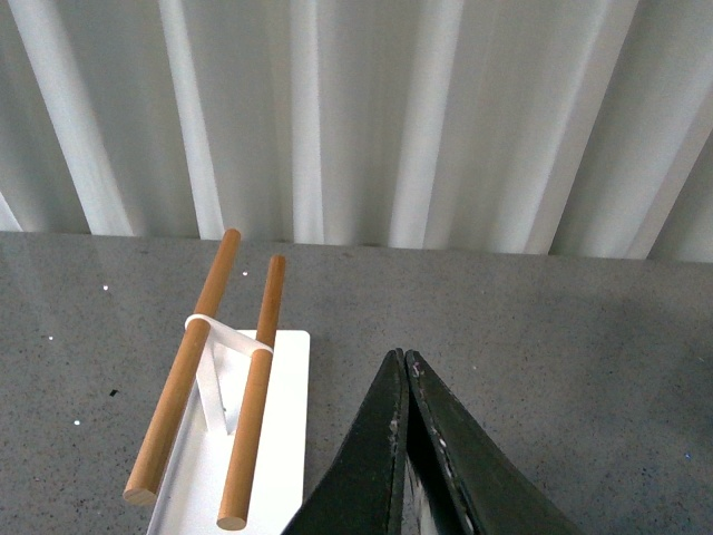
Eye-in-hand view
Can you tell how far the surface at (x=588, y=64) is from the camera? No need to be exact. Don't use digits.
four hundred ninety-seven millimetres
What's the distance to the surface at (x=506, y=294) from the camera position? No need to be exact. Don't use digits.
five hundred seventy-eight millimetres
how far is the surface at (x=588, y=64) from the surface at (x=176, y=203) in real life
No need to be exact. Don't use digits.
five hundred sixty-eight millimetres
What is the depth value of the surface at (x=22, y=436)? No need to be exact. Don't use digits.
three hundred seventy-one millimetres
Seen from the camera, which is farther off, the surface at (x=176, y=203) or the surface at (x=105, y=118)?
the surface at (x=176, y=203)
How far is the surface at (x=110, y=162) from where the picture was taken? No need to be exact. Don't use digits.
five hundred seventy-five millimetres
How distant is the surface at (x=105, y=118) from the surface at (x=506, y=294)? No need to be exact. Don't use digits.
five hundred fifty-five millimetres
